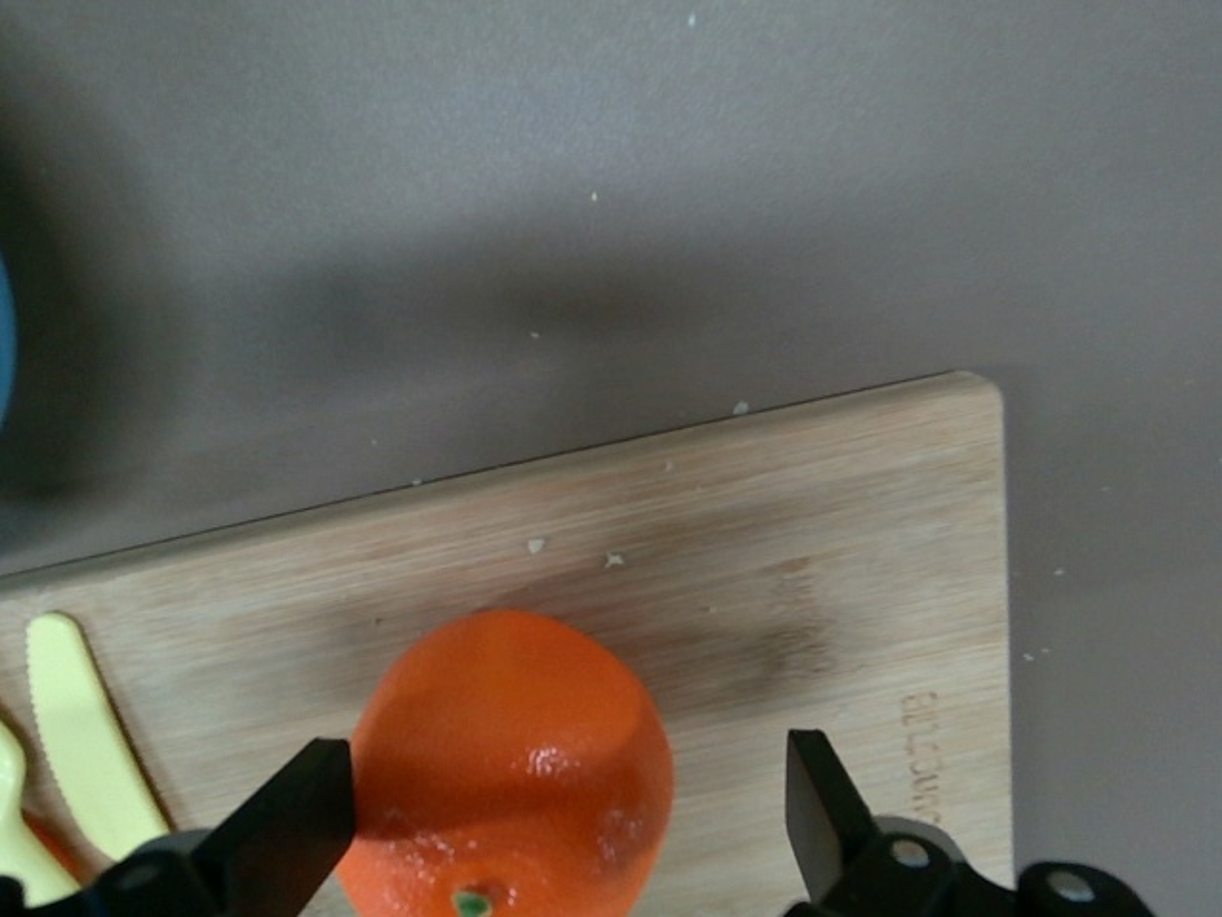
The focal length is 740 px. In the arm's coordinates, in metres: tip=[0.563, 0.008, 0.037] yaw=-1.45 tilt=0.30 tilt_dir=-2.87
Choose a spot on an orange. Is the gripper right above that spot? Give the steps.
Orange: pixel (516, 768)
Going straight down, the gripper lands at: (570, 746)
Gap right in the image ≈ -0.009 m
Gap up in the image ≈ 0.015 m (measured in the arm's xy plane; from this camera angle, the point appears below the landing spot)
Image right, in the arm's axes = (cos(yaw), sin(yaw)) = (cos(-1.45), sin(-1.45)) = (0.121, -0.993)
Image up, in the arm's axes = (-sin(yaw), cos(yaw)) = (0.993, 0.121)
Move = gap right × image right + gap up × image up = -0.009 × (0.121, -0.993) + 0.015 × (0.993, 0.121) = (0.014, 0.011) m
Target = tip + move = (0.563, 0.008) + (0.014, 0.011) = (0.577, 0.019) m
Length of the move = √(0.014² + 0.011²) = 0.018 m
Lined up (within 0.02 m)? 0.018 < 0.02, so yes
